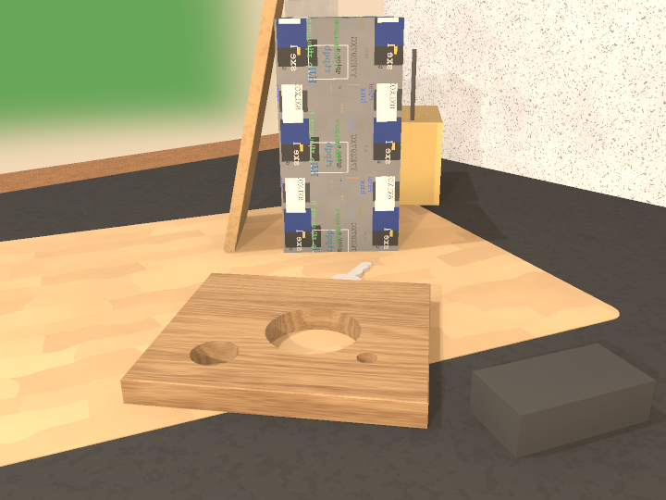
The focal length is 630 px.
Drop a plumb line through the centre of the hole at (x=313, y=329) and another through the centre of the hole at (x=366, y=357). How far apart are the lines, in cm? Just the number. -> 4
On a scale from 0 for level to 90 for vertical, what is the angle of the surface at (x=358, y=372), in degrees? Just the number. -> 0
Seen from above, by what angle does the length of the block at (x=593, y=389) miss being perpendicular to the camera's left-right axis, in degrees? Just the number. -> 70
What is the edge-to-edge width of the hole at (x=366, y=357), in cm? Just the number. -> 1
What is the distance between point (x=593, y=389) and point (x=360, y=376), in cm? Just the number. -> 10
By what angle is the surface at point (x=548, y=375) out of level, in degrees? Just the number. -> 0
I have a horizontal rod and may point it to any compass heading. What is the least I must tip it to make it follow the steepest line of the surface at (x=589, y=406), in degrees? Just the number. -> 90
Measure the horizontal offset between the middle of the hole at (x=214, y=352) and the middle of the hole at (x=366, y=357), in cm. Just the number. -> 8
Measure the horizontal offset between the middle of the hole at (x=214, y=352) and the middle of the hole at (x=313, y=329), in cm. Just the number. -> 6
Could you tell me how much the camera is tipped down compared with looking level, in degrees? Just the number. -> 21
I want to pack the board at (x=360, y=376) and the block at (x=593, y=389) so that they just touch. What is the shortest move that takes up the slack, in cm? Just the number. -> 2
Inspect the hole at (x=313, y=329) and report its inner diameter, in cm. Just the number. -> 5
